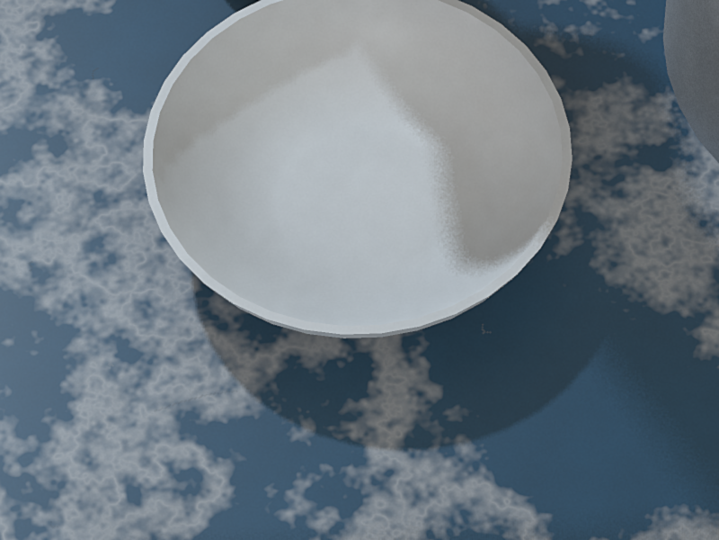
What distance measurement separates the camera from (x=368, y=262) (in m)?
0.857

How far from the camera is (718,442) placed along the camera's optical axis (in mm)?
825

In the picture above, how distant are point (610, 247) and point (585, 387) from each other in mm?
53

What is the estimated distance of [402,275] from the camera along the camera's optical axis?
33.61 inches

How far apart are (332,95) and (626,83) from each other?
9.9cm

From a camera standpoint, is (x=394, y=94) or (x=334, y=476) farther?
(x=394, y=94)

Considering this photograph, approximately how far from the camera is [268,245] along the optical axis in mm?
861

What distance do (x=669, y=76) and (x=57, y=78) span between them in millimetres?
205

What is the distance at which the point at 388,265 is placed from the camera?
0.856 meters

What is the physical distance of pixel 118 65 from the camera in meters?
0.905

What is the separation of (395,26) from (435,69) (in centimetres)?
1.9

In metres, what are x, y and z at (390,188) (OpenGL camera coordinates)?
(0.010, 0.026, -0.872)

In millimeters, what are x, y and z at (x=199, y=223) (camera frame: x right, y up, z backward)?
(-51, 15, -853)

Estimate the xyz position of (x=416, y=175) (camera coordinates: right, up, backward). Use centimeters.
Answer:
(1.9, 3.1, -87.4)

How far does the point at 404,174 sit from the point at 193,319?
85 millimetres

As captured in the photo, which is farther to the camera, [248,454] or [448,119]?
[448,119]

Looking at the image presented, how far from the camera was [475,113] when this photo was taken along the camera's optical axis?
878 millimetres

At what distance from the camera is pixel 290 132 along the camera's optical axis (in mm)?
884

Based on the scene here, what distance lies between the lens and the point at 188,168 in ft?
2.827

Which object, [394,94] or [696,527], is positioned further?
[394,94]

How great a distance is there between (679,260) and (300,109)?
0.441 ft
